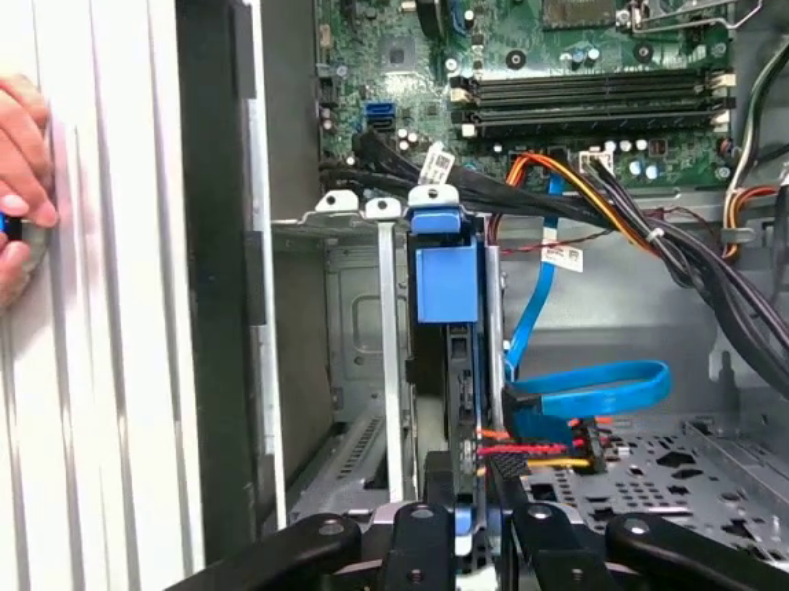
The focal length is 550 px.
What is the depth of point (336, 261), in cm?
34.9
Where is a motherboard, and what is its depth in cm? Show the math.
Position in the image: (490, 44)
Opposite edges: (319, 59), (730, 59)
Span in the image = 730 - 319 = 411 px
True span ≈ 24.5 cm
Distance from the camera = focal length * true span / span in the image = 550 * 24.5 / 411 = 32.8 cm
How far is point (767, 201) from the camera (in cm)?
27.7
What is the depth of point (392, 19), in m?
0.33
